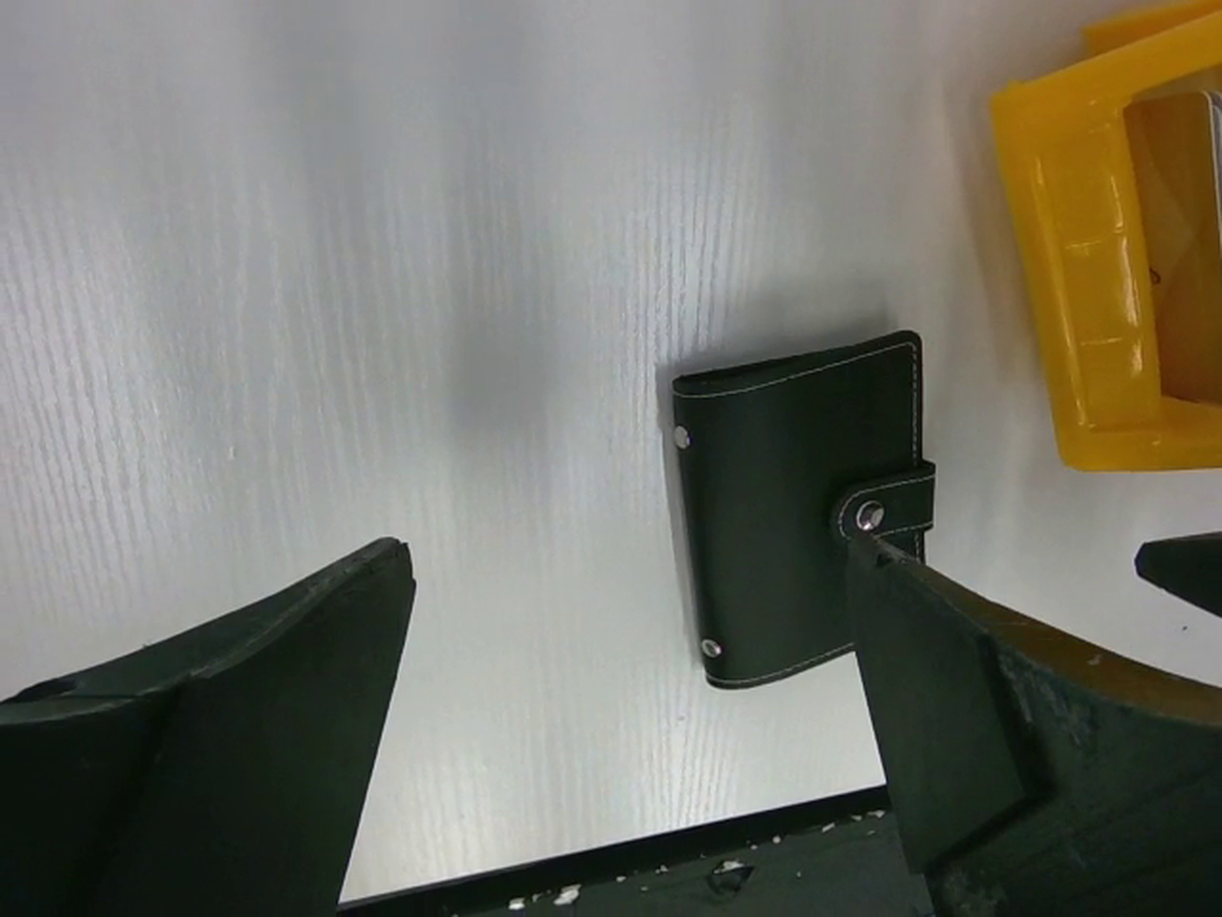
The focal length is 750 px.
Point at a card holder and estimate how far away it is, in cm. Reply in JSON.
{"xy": [799, 447], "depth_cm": 22.0}
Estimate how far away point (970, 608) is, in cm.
10.2
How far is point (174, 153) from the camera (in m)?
0.17
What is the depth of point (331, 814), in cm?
10.9
